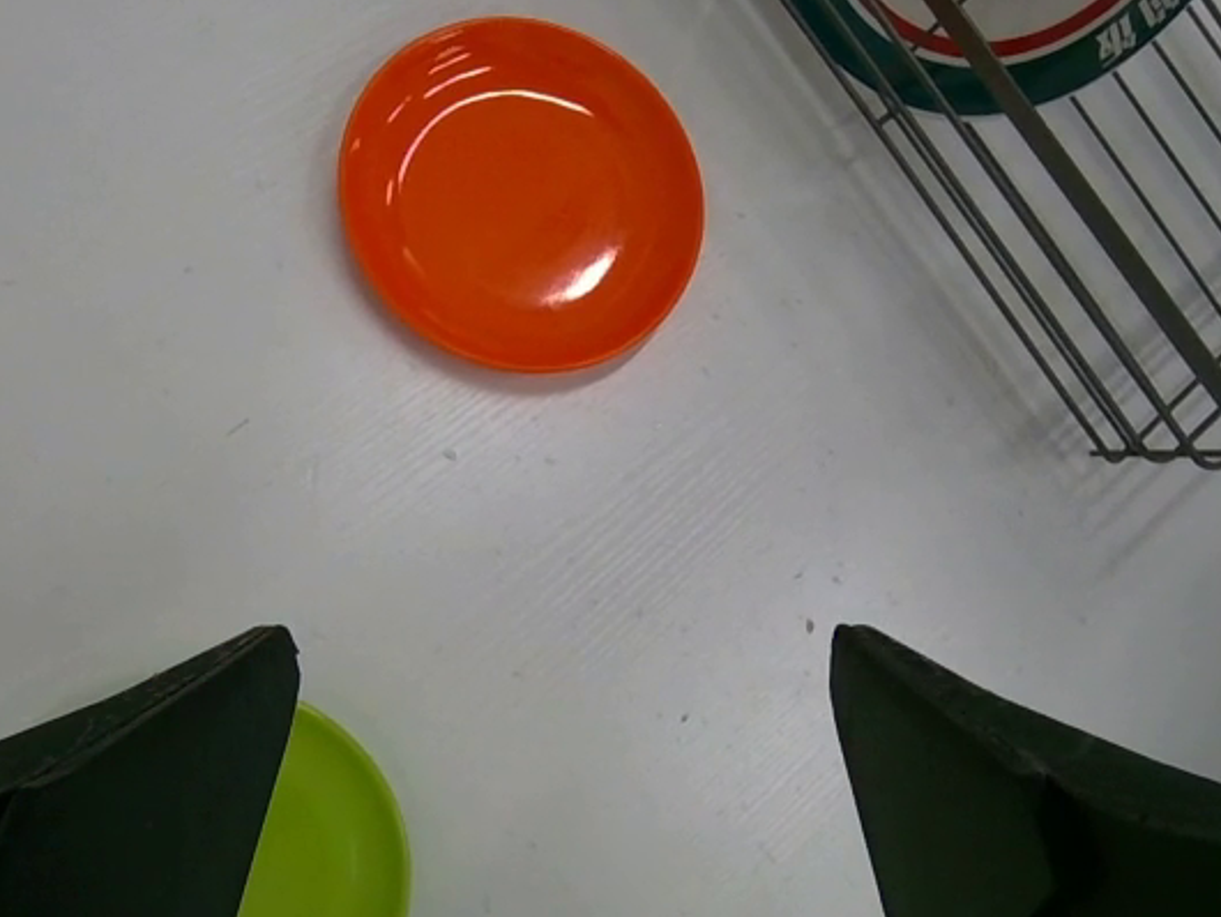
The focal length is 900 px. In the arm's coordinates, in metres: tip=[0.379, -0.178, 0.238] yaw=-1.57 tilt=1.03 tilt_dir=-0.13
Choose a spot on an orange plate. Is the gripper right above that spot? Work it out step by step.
Orange plate: pixel (521, 187)
Going straight down, the gripper lands at: (461, 656)
Error right in the picture: about 0.021 m
Error up in the picture: about 0.196 m
Picture right, in the arm's axes = (cos(yaw), sin(yaw)) = (cos(-1.57), sin(-1.57)) = (0.001, -1.000)
Picture up, in the arm's axes = (-sin(yaw), cos(yaw)) = (1.000, 0.001)
Move = error right * picture right + error up * picture up = 0.021 * (0.001, -1.000) + 0.196 * (1.000, 0.001) = (0.196, -0.021) m
New position = tip + move = (0.379, -0.178) + (0.196, -0.021) = (0.575, -0.199) m
Distance to move = sqrt(0.196^2 + (-0.021)^2) = 0.197 m
Lined up (within 0.02 m)? 0.197 >= 0.02, so no
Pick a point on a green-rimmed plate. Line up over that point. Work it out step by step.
Green-rimmed plate: pixel (1058, 33)
Going straight down, the gripper lands at: (461, 656)
Error right in the picture: about 0.218 m
Error up in the picture: about 0.238 m
Picture right, in the arm's axes = (cos(yaw), sin(yaw)) = (cos(-1.57), sin(-1.57)) = (0.001, -1.000)
Picture up, in the arm's axes = (-sin(yaw), cos(yaw)) = (1.000, 0.001)
Move = error right * picture right + error up * picture up = 0.218 * (0.001, -1.000) + 0.238 * (1.000, 0.001) = (0.238, -0.218) m
New position = tip + move = (0.379, -0.178) + (0.238, -0.218) = (0.617, -0.396) m
Distance to move = sqrt(0.238^2 + (-0.218)^2) = 0.323 m
Lined up before moving (within 0.02 m)? 0.323 >= 0.02, so no
